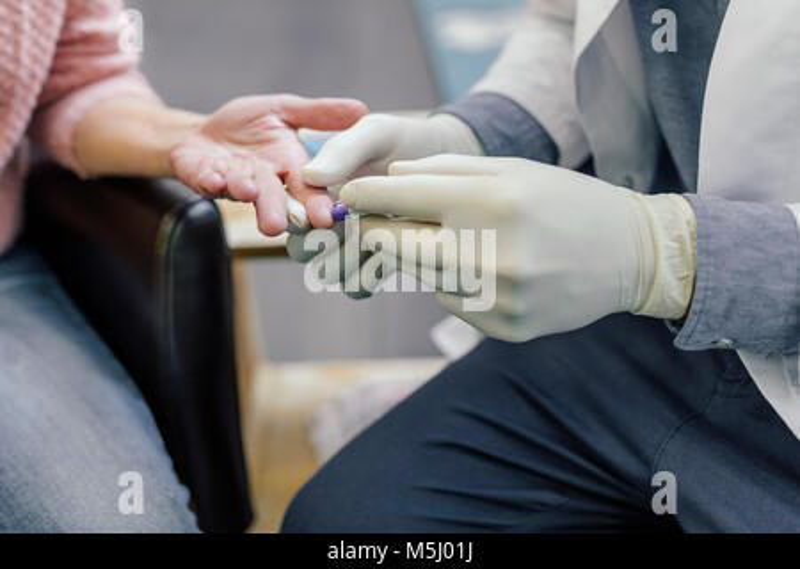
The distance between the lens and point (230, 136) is 73.8 cm.
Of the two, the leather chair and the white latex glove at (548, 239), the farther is the leather chair.
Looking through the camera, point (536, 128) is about 77.2 cm away.
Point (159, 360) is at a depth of 75.9 cm.
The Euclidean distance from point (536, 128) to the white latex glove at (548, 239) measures 22.3 cm.
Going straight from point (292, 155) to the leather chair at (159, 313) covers 15.0 cm.
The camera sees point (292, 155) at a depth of 70.0 cm.
